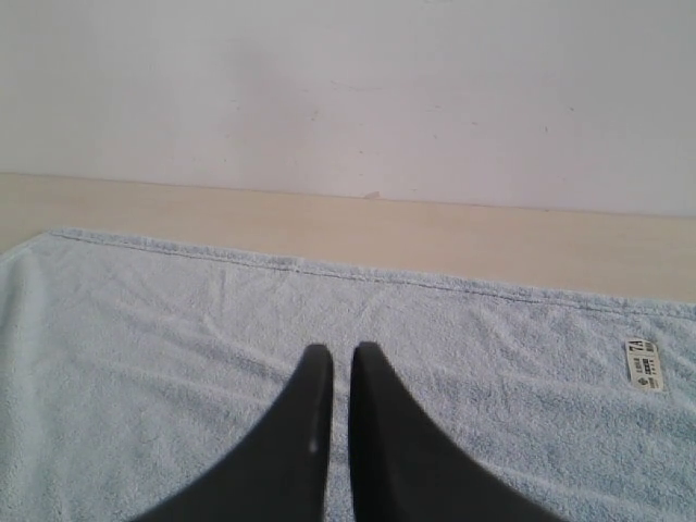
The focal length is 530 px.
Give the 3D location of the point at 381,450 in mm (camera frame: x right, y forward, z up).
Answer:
(5, 76, -30)

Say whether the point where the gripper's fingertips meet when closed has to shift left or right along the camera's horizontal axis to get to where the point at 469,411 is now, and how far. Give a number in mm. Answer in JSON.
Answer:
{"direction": "right", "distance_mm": 85}

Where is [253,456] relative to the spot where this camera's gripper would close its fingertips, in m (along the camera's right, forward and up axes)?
(-0.012, -0.047, 0.003)

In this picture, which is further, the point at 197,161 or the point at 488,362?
the point at 197,161

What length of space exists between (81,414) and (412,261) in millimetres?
327

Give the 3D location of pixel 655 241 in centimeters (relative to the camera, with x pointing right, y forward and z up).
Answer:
(31.9, 55.9, -0.3)

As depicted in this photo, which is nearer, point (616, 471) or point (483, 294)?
point (616, 471)

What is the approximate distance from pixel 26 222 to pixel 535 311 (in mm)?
642

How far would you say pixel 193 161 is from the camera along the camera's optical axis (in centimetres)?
77.7

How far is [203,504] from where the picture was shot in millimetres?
60

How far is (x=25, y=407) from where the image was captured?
1.315 feet

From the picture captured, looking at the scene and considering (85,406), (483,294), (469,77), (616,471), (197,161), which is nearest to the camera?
(616,471)

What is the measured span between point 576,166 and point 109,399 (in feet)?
1.725

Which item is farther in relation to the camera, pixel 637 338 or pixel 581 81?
pixel 581 81

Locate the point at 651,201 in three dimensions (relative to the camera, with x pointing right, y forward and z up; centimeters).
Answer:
(34.2, 60.6, 4.2)

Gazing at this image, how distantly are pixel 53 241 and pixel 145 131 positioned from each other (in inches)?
8.34

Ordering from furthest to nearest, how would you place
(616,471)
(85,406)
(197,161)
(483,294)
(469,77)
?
1. (197,161)
2. (469,77)
3. (483,294)
4. (85,406)
5. (616,471)

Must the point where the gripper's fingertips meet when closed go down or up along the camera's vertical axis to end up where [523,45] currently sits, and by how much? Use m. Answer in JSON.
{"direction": "up", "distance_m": 0.236}

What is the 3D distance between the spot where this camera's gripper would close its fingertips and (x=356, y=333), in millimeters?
336

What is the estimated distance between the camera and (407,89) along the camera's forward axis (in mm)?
628

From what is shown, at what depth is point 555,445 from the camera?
1.117ft

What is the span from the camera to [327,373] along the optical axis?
10.2 centimetres

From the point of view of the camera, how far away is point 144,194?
2.571 feet

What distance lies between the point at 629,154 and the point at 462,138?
0.586 feet

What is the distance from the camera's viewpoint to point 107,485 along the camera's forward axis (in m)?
0.336

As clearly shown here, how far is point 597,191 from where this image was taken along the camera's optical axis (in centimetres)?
61.9

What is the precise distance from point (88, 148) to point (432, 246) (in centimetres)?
56.1
